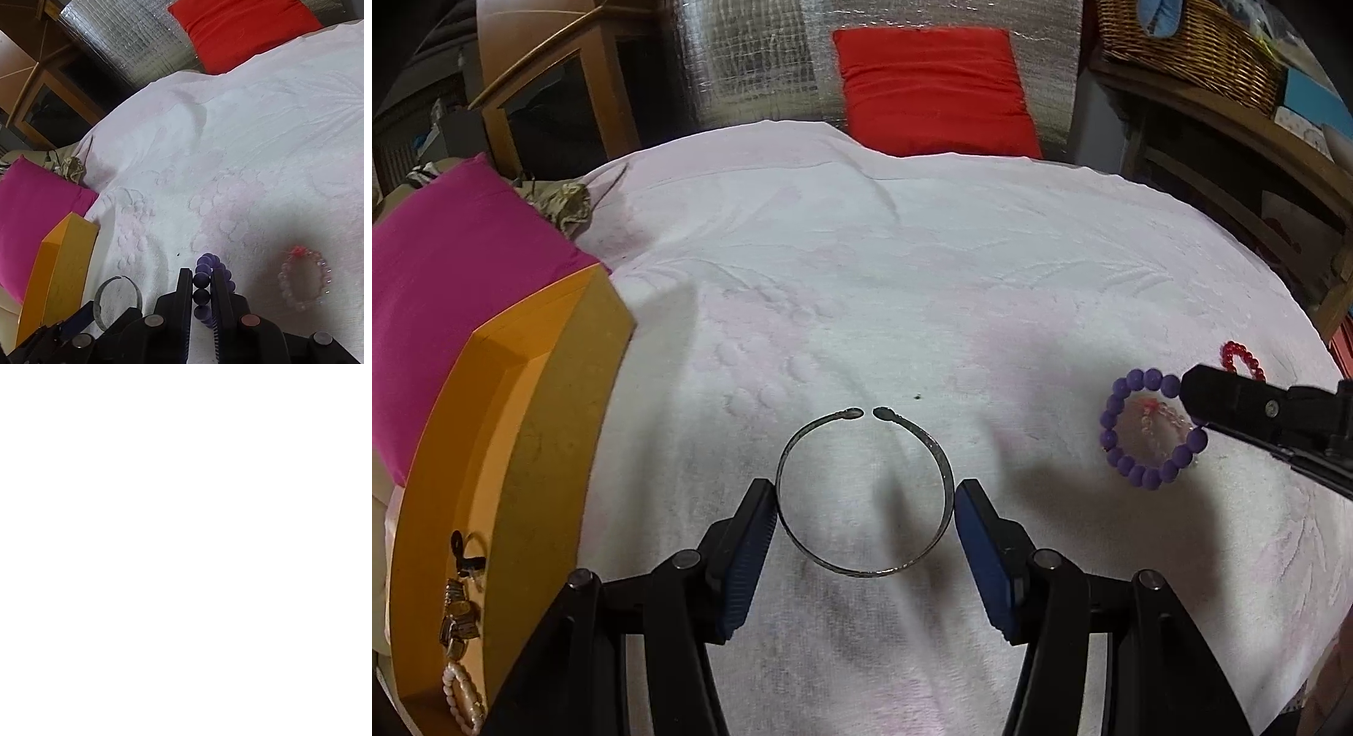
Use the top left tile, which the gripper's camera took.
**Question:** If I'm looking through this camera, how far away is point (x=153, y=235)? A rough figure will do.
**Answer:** 305 millimetres

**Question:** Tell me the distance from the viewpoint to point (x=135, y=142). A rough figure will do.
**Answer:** 583 millimetres

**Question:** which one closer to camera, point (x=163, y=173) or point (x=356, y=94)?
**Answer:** point (x=356, y=94)

